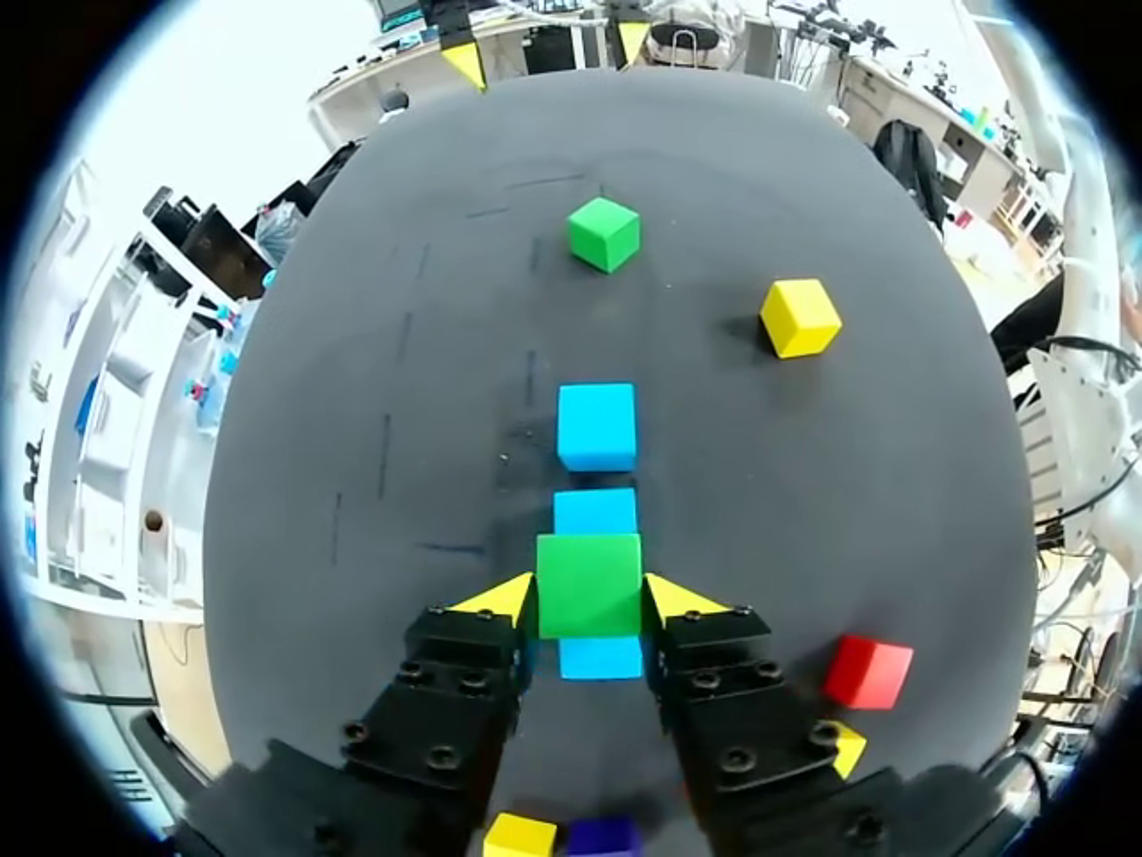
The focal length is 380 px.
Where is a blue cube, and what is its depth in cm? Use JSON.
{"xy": [596, 441], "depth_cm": 14.5}
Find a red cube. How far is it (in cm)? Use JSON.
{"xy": [869, 668], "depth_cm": 10.2}
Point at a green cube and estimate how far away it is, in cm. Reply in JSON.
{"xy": [589, 575], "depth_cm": 9.6}
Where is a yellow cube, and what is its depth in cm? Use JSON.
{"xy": [798, 313], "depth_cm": 15.5}
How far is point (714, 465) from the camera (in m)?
0.167
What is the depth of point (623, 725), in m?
0.132
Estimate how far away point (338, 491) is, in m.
0.180
